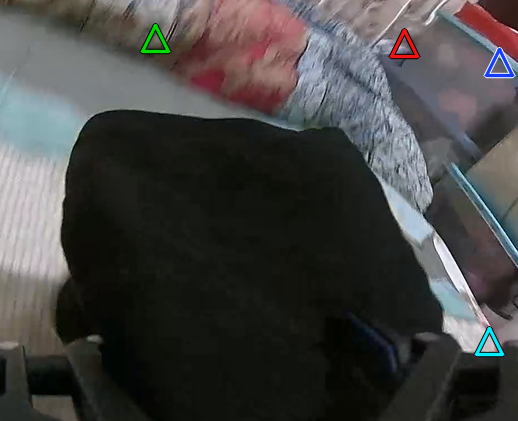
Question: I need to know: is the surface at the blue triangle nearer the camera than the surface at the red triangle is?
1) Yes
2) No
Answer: 1)

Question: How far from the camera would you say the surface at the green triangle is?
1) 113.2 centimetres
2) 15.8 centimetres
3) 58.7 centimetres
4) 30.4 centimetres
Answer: 3)

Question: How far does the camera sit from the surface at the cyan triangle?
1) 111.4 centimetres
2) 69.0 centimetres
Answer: 2)

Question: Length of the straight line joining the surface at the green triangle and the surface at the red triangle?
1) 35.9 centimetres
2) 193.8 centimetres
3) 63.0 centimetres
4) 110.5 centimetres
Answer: 4)

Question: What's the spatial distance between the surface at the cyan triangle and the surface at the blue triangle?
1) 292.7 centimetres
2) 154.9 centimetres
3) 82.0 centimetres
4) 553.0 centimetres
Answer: 3)

